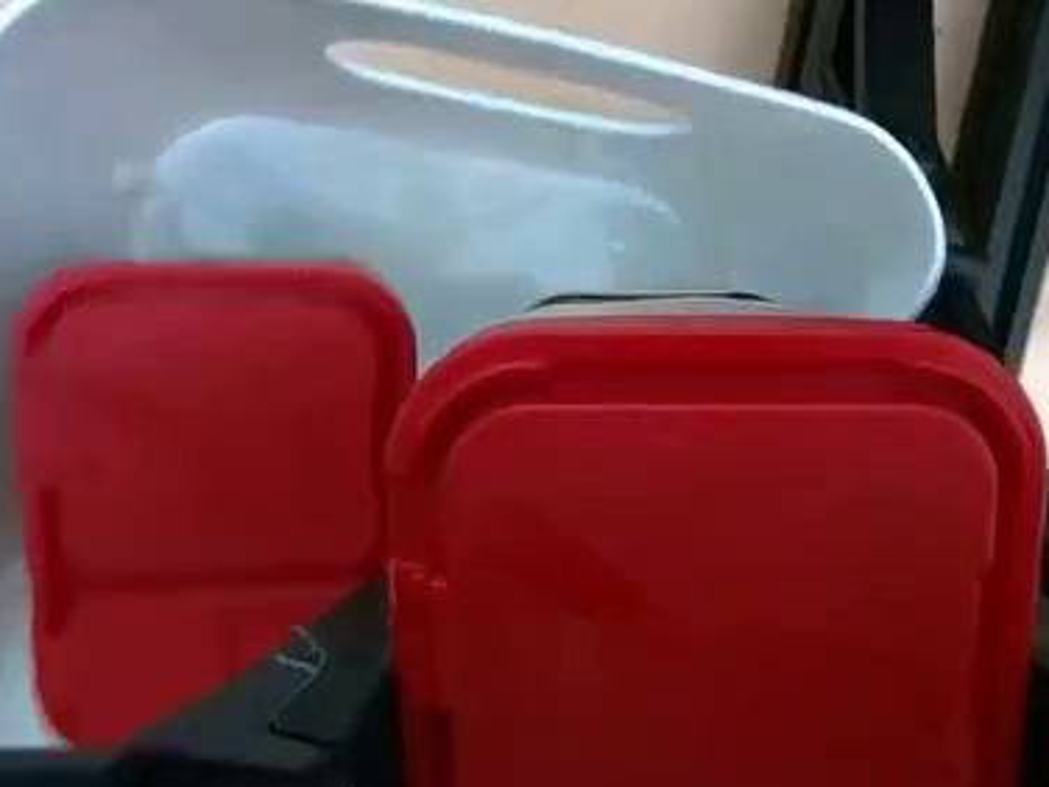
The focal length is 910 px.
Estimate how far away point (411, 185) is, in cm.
20.1
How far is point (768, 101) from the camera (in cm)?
14.0
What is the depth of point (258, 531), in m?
0.12
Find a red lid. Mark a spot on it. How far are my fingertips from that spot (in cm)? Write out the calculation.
Where the fingertips would meet: at (689, 562), depth ≈ 10.9 cm
Red lid: at (718, 500), depth ≈ 6.7 cm
Forward = object depth − fingertip depth = 6.7 − 10.9 = -4.2 cm
Right of the fingertips ≈ -0.2 cm
Down from the fingertips ≈ -1.2 cm
Straight-line distance = √(forward² + right² + down²) = √((-4.2)² + (-0.2)² + (-1.2)²) = 4.4 cm
